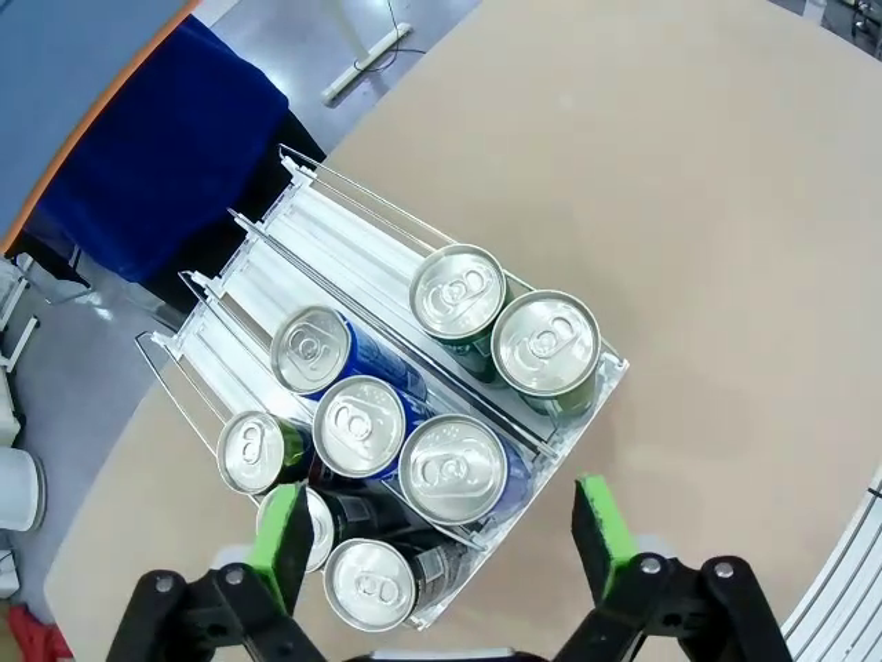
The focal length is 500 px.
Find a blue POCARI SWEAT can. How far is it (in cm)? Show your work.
Pixel: (463, 475)
Edge pixels: (465, 415), (465, 523)
Size in pixels = 523 - 415 = 108 px
Real size ~ 5.0 cm
Distance = focal length * real size / size in pixels = 500 * 5.0 / 108 = 23.1 cm
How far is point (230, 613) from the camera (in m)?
0.096
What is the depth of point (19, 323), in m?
2.084
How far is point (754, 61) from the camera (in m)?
0.392
